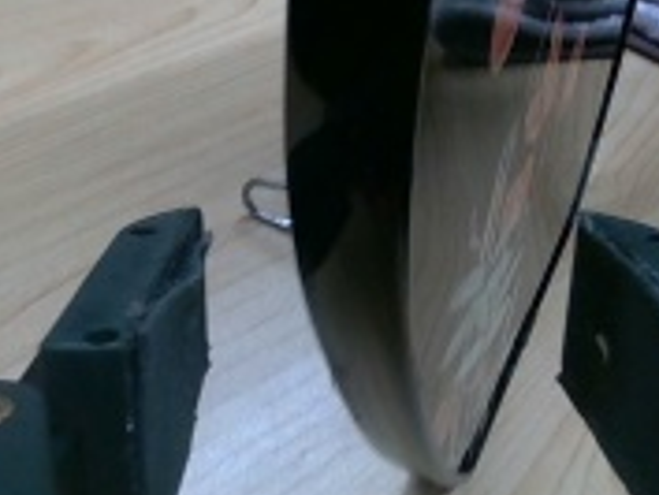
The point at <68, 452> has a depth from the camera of 0.08 m.
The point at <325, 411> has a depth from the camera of 0.19 m.
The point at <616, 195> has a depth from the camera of 0.27 m.
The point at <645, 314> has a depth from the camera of 0.08 m.
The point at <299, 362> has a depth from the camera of 0.20 m.
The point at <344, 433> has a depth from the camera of 0.18 m.
